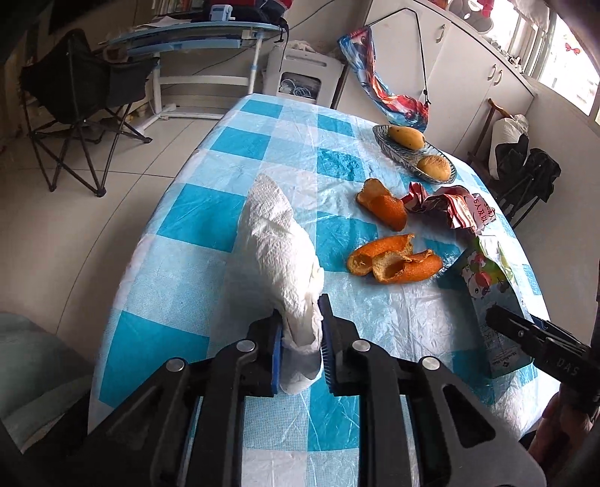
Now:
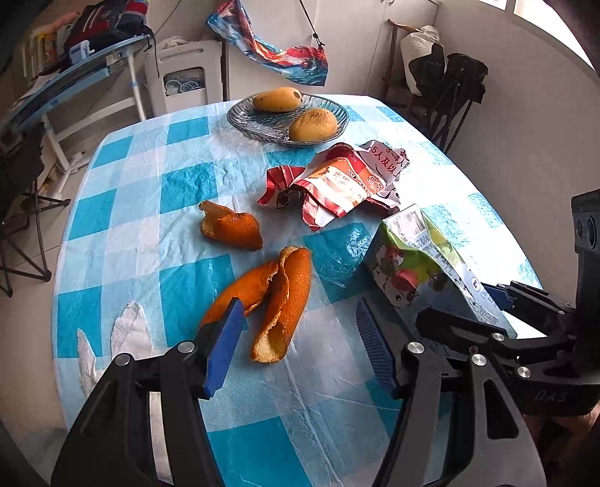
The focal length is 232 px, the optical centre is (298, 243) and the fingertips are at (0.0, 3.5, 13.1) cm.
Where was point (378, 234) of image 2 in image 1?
[468, 249]
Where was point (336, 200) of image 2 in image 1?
[462, 216]
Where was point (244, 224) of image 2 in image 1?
[399, 208]
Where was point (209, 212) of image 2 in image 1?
[367, 189]
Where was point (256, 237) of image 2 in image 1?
[403, 220]
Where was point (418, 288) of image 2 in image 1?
[490, 287]
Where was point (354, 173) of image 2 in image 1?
[468, 208]
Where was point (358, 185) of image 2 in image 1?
[470, 216]
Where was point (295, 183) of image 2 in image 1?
[433, 196]
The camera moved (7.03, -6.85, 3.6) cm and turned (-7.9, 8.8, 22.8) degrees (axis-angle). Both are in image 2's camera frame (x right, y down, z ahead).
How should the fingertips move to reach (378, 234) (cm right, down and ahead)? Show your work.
Match in image 1: (468, 249)
Lens distortion: too large to triangulate
Depth by eye ≈ 13.8 cm
Right of the camera ≈ 5.0 cm
Down from the camera ≈ -0.5 cm
Offset = (right, down, depth) − fingertips = (5.0, -0.5, 13.8) − (0.0, 3.5, 13.1) = (5.0, -4.0, 0.7) cm
Would closing now pinch that exact spot? no
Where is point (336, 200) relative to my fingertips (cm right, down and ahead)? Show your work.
Match in image 1: (462, 216)
Lens distortion: too large to triangulate
Depth by eye ≈ 13.9 cm
Right of the camera = (x − centre x) × depth ÷ focal length = (336 − 298) × 13.9 ÷ 232 = 2.3 cm
Down from the camera = (y − centre y) × depth ÷ focal length = (200 − 243) × 13.9 ÷ 232 = -2.6 cm
Offset = (right, down, depth) − fingertips = (2.3, -2.6, 13.9) − (0.0, 3.5, 13.1) = (2.3, -6.1, 0.8) cm
Would closing now pinch that exact spot? no
